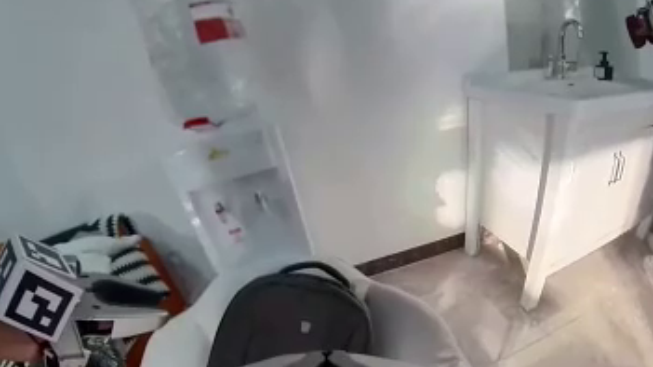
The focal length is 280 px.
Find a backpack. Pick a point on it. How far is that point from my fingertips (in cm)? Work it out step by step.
Where the fingertips would meet: at (309, 345), depth ≈ 10.7 cm
Backpack: at (289, 312), depth ≈ 53.9 cm
Forward = object depth - fingertip depth = 53.9 - 10.7 = 43.2 cm
Right of the fingertips ≈ -6.7 cm
Down from the fingertips ≈ 14.5 cm
Straight-line distance = sqrt(forward^2 + right^2 + down^2) = sqrt(43.2^2 + (-6.7)^2 + 14.5^2) = 46.1 cm
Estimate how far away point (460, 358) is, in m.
0.547
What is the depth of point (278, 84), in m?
0.881
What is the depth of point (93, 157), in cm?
86.5
